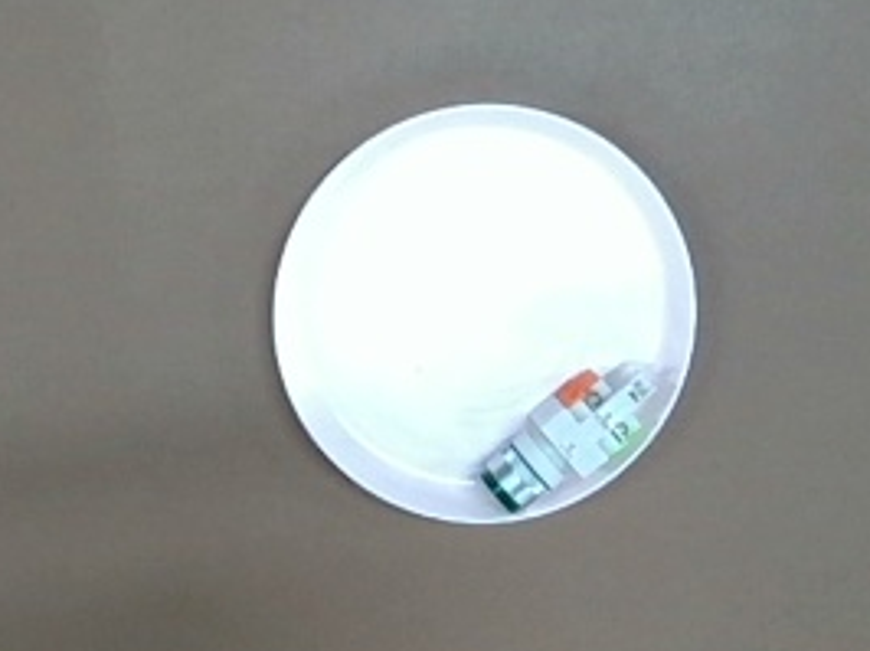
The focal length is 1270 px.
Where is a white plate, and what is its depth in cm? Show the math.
Pixel: (485, 253)
Edge pixels: (276, 314), (695, 314)
Size in the image = 695 - 276 = 419 px
Physical size ≈ 18.4 cm
Distance = focal length · physical size / size in the image = 1270 · 18.4 / 419 = 55.8 cm
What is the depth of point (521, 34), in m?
0.555
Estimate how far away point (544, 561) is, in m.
0.585
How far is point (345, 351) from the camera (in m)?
0.575
